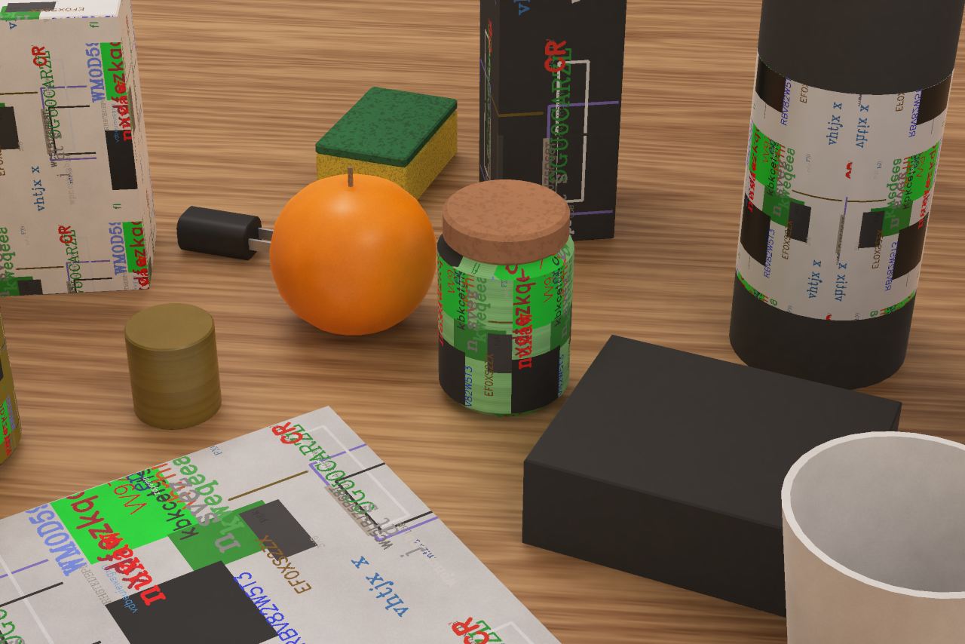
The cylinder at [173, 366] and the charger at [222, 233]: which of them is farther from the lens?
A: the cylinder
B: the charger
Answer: B
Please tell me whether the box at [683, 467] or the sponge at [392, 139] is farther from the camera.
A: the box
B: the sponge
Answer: B
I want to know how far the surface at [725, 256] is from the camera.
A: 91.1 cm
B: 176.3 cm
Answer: A
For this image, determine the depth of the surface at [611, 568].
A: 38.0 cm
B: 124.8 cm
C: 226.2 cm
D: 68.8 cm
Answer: D
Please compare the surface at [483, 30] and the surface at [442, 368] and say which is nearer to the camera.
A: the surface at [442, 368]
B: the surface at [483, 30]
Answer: A
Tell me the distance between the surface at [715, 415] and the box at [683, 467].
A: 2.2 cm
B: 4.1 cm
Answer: B
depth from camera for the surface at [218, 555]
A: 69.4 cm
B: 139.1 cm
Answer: A
